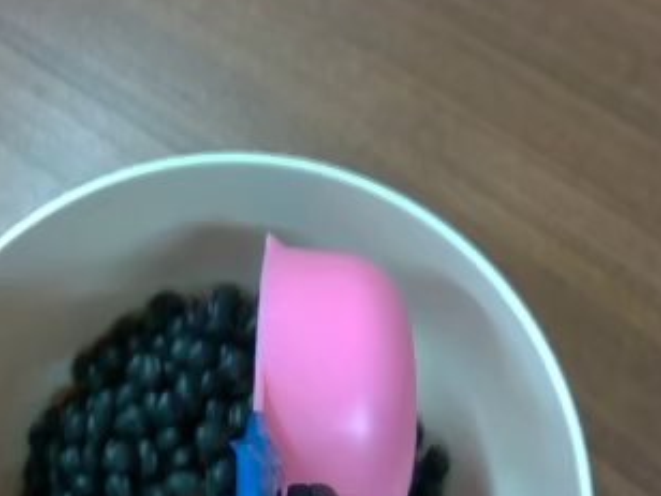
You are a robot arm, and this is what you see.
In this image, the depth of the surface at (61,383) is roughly 21.2 centimetres.
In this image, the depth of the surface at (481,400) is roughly 19.5 centimetres.
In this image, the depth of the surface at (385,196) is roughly 18.6 centimetres.
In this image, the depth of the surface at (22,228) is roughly 18.0 centimetres.
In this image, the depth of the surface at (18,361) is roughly 19.7 centimetres.
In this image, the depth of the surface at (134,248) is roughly 20.8 centimetres.
